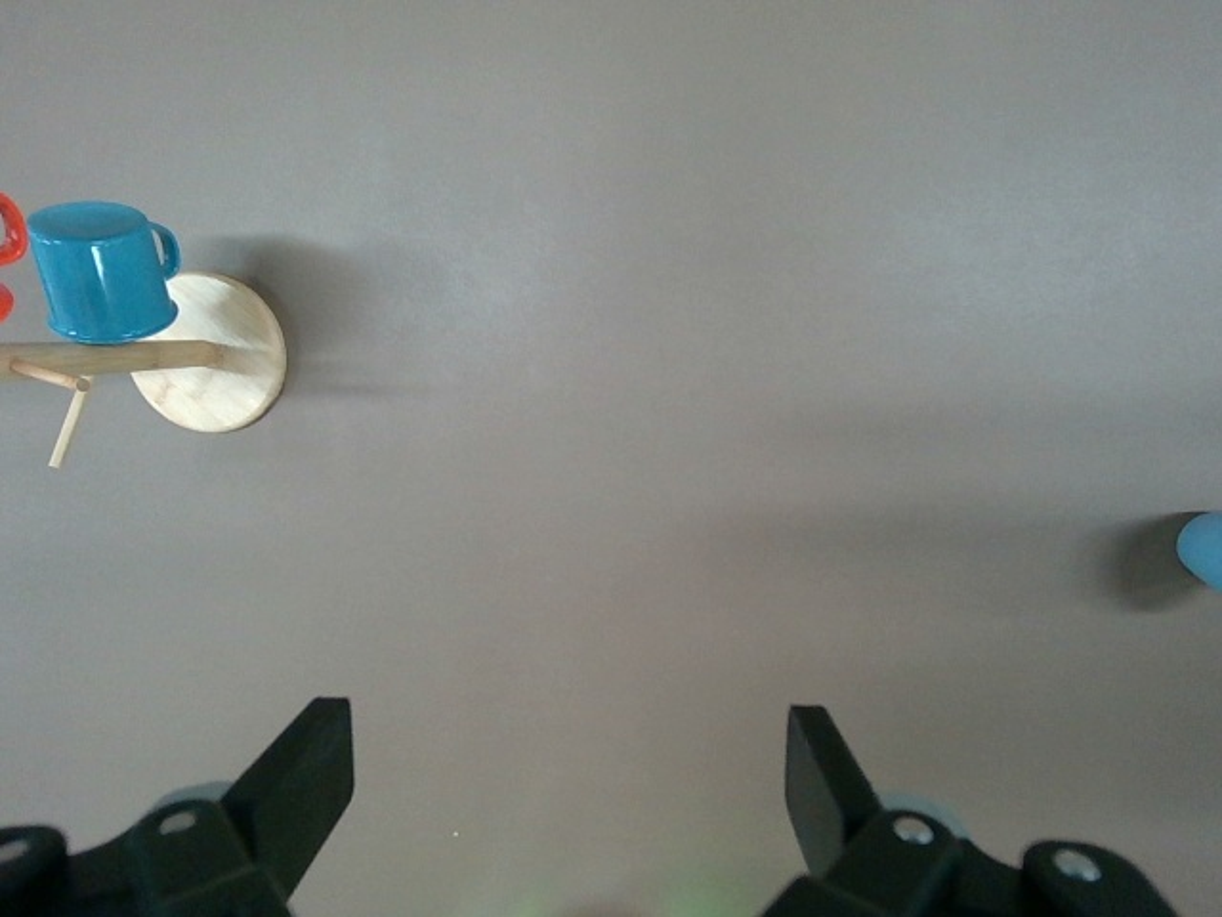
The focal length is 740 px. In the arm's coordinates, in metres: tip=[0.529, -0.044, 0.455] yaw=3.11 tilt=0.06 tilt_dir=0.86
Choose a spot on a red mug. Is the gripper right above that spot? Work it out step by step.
Red mug: at (10, 249)
Where the gripper would land: (624, 468)
Offset right in the image ≈ -0.319 m
Offset up in the image ≈ 0.152 m
Image right, in the arm's axes = (cos(yaw), sin(yaw)) = (cos(3.11), sin(3.11)) = (-1.000, 0.032)
Image up, in the arm's axes = (-sin(yaw), cos(yaw)) = (-0.032, -1.000)
Move = offset right · image right + offset up · image up = -0.319 · (-1.000, 0.032) + 0.152 · (-0.032, -1.000) = (0.314, -0.162) m
Target = tip + move = (0.529, -0.044) + (0.314, -0.162) = (0.843, -0.206) m
Distance to move = √(0.314² + (-0.162)²) = 0.353 m
Lined up (within 0.02 m)? 0.353 ≥ 0.02, so no
